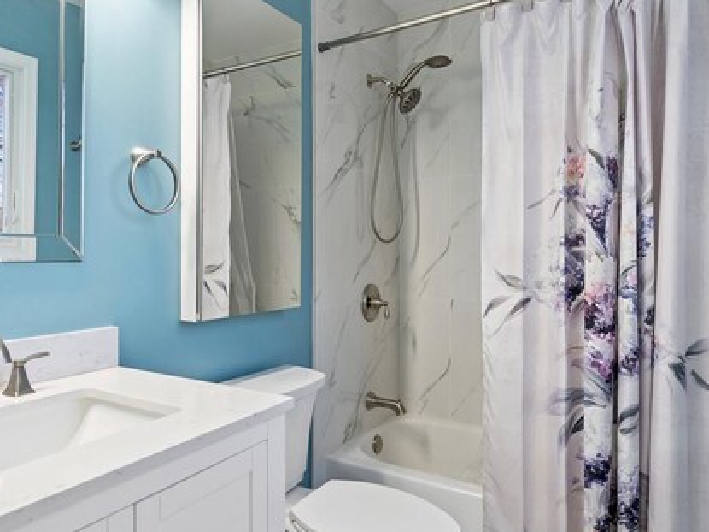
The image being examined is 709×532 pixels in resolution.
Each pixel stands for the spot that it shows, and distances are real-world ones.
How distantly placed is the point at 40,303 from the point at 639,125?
1.69 meters

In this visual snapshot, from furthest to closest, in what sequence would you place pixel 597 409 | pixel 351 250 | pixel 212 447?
pixel 351 250, pixel 597 409, pixel 212 447

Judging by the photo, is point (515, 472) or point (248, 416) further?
point (515, 472)

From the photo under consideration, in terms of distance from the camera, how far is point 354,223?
2.40 m

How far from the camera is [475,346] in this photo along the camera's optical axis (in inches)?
102

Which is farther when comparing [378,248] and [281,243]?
[378,248]

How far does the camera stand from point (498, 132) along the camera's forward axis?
6.38 ft

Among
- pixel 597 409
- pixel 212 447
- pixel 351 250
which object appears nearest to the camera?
pixel 212 447

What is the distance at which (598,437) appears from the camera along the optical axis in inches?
68.0

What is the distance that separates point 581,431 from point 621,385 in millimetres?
212

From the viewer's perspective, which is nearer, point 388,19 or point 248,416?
point 248,416

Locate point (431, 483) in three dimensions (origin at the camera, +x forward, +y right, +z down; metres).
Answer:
(2.02, 0.27, 0.78)

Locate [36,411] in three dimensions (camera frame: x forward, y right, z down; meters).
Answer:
(1.01, -0.62, 0.28)

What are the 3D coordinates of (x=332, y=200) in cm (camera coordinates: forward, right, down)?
(224, -10, -26)

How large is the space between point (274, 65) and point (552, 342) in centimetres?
127

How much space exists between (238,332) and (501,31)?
1.34m

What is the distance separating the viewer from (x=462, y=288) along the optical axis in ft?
8.66

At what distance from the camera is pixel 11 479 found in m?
0.66

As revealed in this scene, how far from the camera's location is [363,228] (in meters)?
2.46

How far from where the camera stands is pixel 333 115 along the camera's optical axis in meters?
2.25

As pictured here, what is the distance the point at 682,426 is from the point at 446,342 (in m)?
1.10

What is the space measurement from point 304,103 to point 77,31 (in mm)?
972

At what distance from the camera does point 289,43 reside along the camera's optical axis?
6.33 ft
